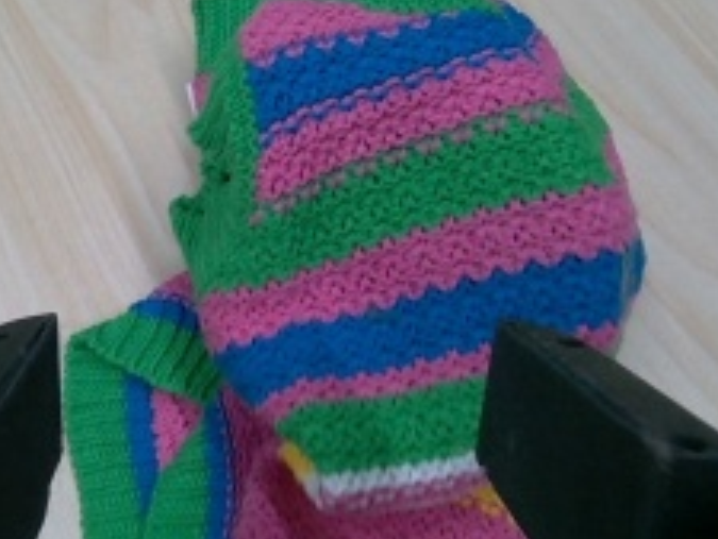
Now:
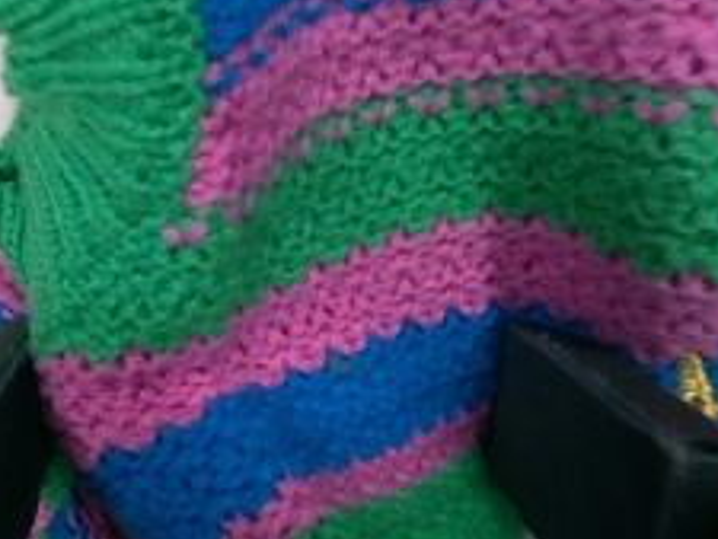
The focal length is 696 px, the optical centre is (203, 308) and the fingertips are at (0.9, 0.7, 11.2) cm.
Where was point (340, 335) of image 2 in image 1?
[379, 295]
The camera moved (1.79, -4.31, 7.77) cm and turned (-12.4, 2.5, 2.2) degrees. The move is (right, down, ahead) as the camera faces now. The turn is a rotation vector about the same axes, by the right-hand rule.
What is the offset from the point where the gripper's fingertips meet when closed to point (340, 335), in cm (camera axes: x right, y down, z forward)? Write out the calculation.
Same point in image 1: (379, 295)
Lens distortion: small
With the camera's turn undone = (379, 295) rotated by (12.4, -2.5, -2.2) degrees = (348, 136)
Disparity in y = 136 - 335 = -199 px
Pixels from centre = 136 - 308 = -172 px
Depth = (focal length * move down - pixels from centre * move ahead) / disparity = (696 * (-4.31) - (-172) * 7.77) / (-199) = (-2999.76 - (-1336.44)) / (-199) = -1663.32 / (-199) = 8.4 cm
Right of the camera = (x - centre x) * depth / focal length = (340 - 203) * 8.4 / 696 = 1.7 cm
Down from the camera = (y - centre y) * depth / focal length = (335 - 308) * 8.4 / 696 = 0.3 cm
Offset = (right, down, depth) - fingertips = (1.7, 0.3, 8.4) - (0.9, 0.7, 11.2) = (0.8, -0.4, -2.8) cm
Between the fingers? maybe
